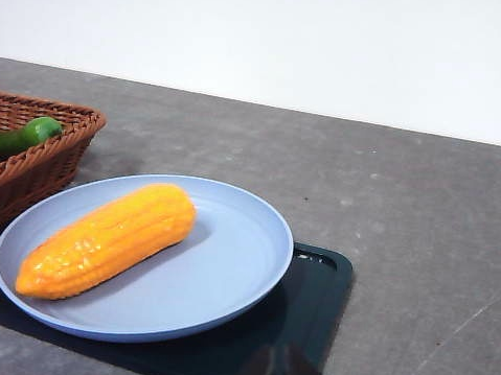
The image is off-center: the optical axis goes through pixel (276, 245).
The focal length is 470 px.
Operator: Using the camera axes x right, y down, z forward, what are the x, y, z coordinates of the corn in mm?
Robot: (-88, -18, 330)
